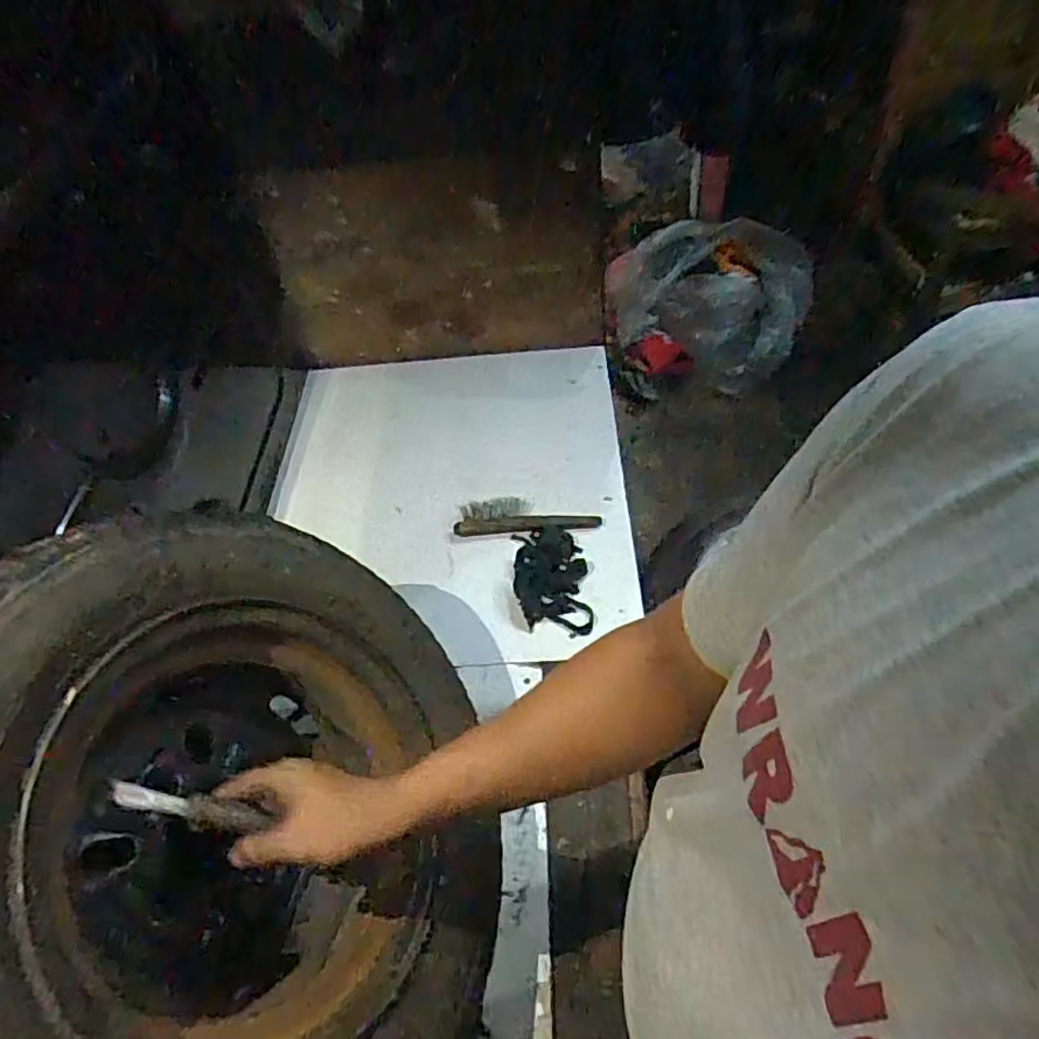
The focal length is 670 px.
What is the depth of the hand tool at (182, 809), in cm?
45.6
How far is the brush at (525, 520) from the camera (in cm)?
96.9
